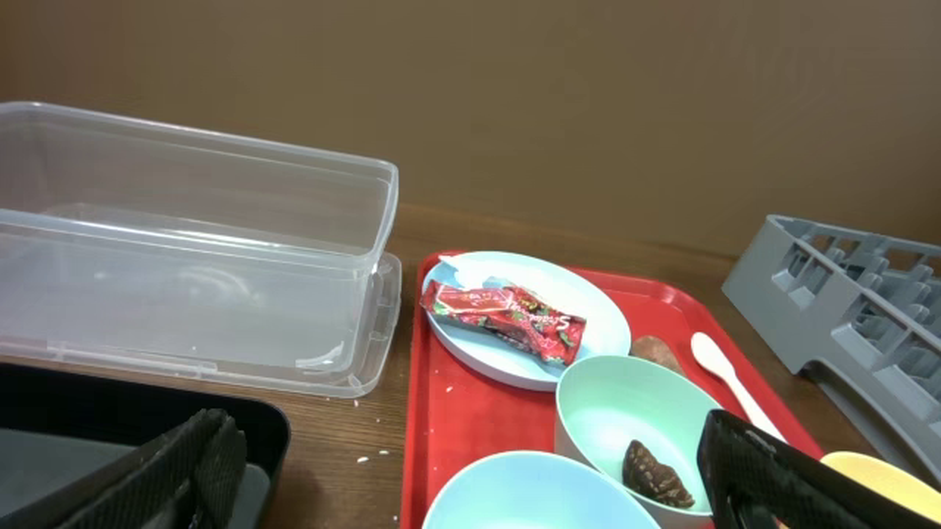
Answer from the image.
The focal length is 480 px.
How far into the scene is the dark food scrap near column 652, row 478, counting from the camera?
[A] 11.4 centimeters [B] 17.9 centimeters [C] 28.1 centimeters

C

How big is the sideways gap from the hand to the black tray near column 77, row 418, and which way?
[A] 20.9 centimeters left [B] 20.9 centimeters right

A

How far above or below the gripper's pointing line is the dark food scrap near column 652, row 478 in the wrist camera image?
[A] 16.5 centimeters up [B] 16.5 centimeters down

B

